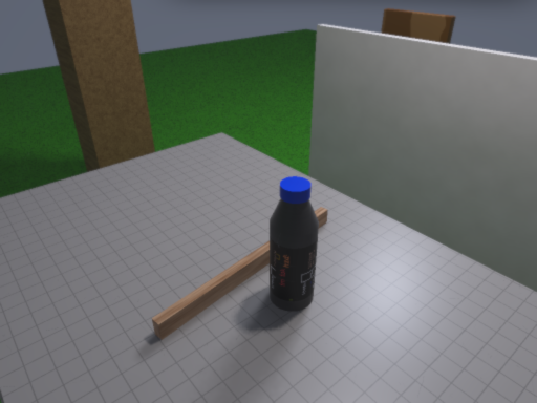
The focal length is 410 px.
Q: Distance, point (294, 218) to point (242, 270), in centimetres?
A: About 11.9 cm
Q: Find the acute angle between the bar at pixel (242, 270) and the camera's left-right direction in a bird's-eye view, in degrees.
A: About 47°
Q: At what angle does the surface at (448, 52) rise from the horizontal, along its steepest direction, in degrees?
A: About 90°
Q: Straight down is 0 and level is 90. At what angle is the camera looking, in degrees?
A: About 59°
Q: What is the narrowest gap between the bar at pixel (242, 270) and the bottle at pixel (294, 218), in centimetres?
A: About 3.1 cm
